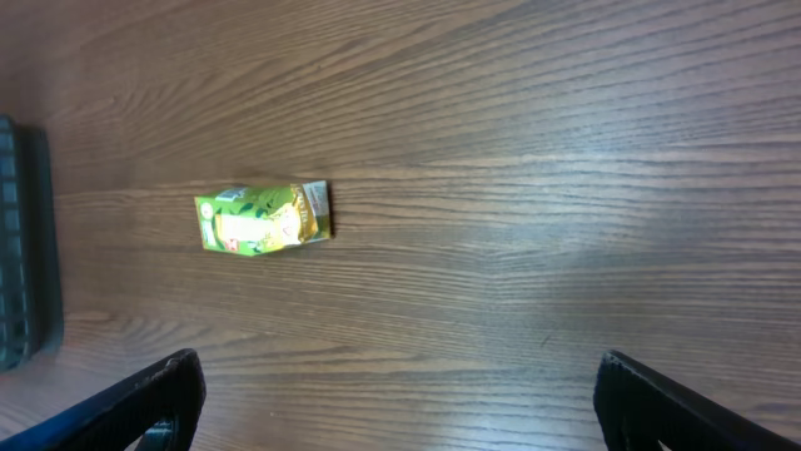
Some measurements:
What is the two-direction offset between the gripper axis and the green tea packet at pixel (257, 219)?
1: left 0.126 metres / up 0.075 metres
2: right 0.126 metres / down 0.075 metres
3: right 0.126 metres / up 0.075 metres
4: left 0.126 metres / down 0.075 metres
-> 4
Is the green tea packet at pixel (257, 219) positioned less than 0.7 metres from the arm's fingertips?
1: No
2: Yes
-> 2
